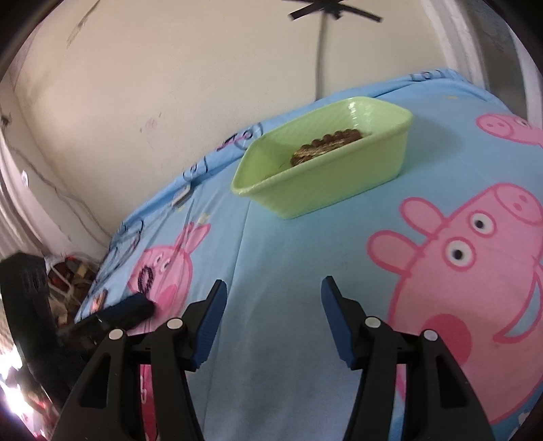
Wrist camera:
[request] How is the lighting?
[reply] Bright, with a warm tint
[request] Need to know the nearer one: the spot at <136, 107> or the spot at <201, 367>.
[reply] The spot at <201, 367>
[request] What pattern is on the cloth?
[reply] The cloth is blue with large pink cartoon animals printed on it.
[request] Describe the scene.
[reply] A light green bin with something brown inside sits on a blue surface printed with pink cartoon animals. Black gripper fingers reach in from the bottom of the view. A plain beige wall is behind, with a dark, spindly clutter at the left.
